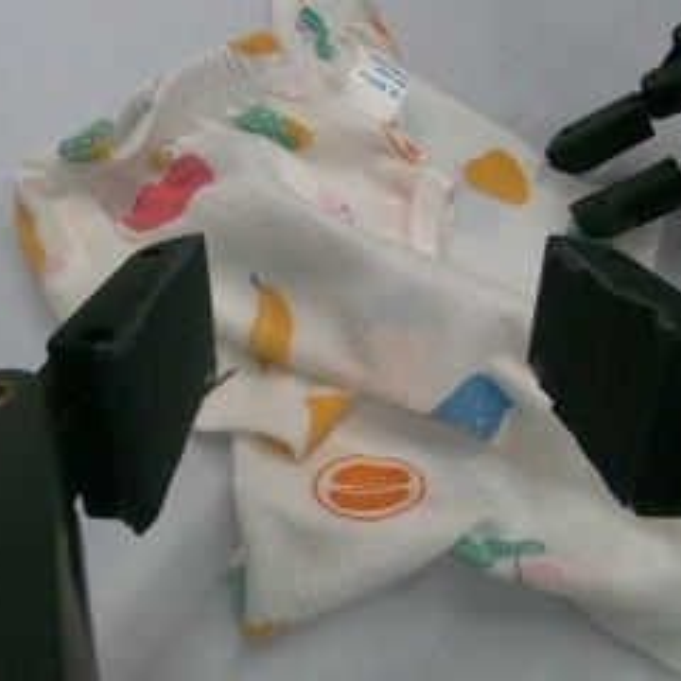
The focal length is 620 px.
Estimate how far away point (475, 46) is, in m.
0.301
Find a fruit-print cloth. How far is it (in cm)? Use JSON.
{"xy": [375, 217], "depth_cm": 20.5}
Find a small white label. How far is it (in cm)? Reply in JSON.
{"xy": [375, 83], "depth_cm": 21.4}
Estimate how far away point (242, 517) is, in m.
0.160
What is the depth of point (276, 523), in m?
0.159
